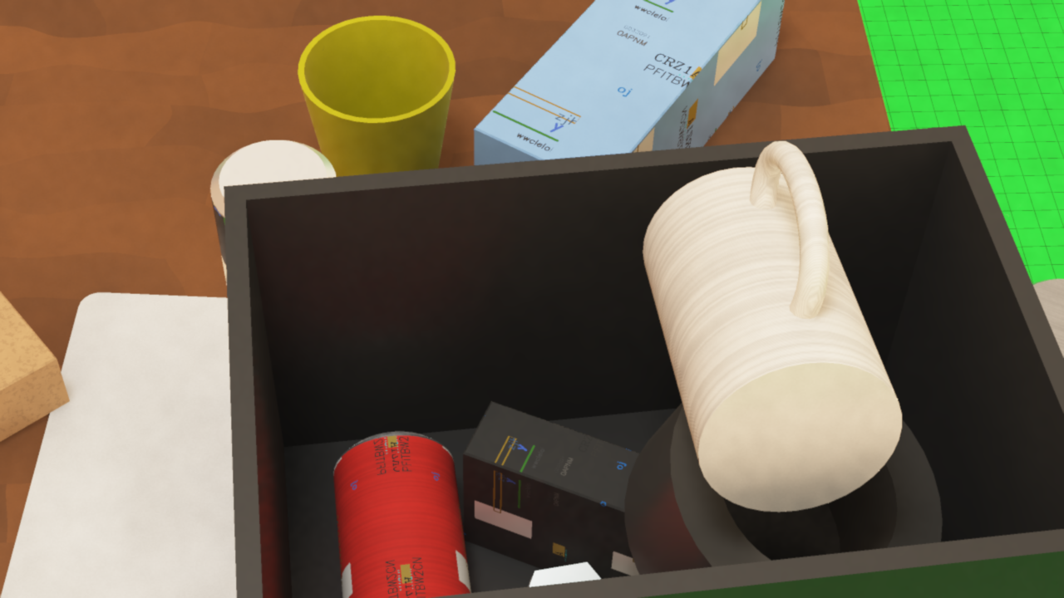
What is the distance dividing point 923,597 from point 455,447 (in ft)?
0.90

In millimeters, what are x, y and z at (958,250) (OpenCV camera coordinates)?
(173, -20, 700)

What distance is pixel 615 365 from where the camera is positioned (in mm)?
782

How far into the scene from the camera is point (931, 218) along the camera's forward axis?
2.392 ft

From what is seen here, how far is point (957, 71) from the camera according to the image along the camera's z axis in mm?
2110

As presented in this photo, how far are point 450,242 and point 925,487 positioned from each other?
214 millimetres

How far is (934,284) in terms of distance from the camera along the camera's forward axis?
0.73 metres

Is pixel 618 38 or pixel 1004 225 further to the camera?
pixel 618 38

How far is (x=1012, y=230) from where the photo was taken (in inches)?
76.47

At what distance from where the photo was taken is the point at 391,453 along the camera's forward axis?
73.0 centimetres

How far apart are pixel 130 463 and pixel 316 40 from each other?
22.9 cm

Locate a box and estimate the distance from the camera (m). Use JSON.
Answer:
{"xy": [547, 493], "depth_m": 0.709}

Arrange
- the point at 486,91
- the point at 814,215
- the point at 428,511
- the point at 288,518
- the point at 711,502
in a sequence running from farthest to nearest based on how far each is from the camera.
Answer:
the point at 486,91 > the point at 288,518 > the point at 428,511 > the point at 711,502 > the point at 814,215

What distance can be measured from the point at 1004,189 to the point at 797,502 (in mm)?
1451

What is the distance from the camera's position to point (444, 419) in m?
0.80

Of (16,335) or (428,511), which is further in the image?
(16,335)

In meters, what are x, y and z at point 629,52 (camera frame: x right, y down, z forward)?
(0.050, -0.125, 0.877)

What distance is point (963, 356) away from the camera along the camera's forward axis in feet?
2.31
